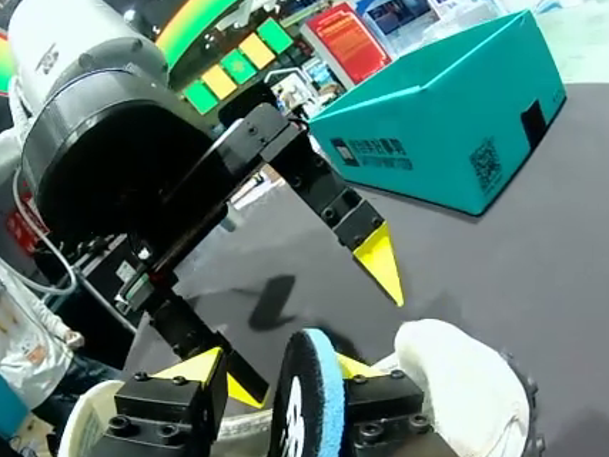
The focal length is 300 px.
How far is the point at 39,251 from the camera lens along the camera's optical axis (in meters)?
1.49

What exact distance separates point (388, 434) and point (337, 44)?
7.83m

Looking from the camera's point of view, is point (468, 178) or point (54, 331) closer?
point (468, 178)

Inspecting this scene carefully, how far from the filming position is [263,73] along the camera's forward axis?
645.3 centimetres

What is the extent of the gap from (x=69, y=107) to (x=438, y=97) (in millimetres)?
260

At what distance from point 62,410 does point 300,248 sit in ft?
4.32

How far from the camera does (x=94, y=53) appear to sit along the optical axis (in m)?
0.12

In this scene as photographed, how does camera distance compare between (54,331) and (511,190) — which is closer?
(511,190)

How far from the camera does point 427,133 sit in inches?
10.35

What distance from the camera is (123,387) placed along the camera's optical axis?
0.07m

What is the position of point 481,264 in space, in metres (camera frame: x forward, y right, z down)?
(0.230, 0.155, 0.029)

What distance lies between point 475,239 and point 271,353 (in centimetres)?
24.2

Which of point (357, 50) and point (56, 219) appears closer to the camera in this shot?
point (56, 219)

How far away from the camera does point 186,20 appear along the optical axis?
5.37 m

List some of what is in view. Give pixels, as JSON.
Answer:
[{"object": "insole", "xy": [305, 433]}]

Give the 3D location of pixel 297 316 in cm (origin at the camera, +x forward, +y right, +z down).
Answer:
(34.2, -0.7, 10.2)

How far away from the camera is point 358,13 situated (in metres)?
6.20

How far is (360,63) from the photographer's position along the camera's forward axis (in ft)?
21.58
